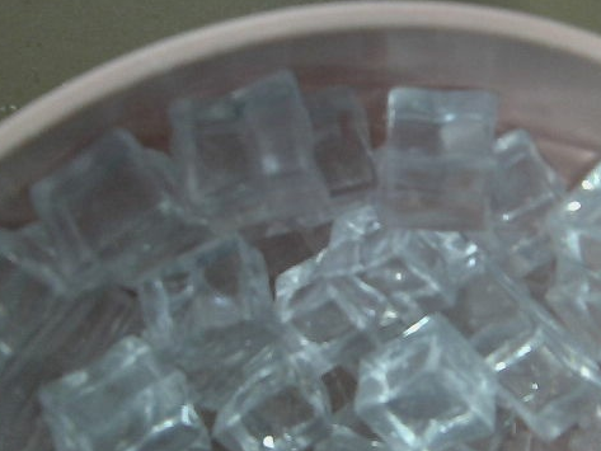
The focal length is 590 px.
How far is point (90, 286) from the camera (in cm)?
11.4
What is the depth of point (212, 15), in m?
0.172
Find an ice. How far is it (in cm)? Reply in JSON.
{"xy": [437, 165], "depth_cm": 11.8}
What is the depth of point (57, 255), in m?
0.107
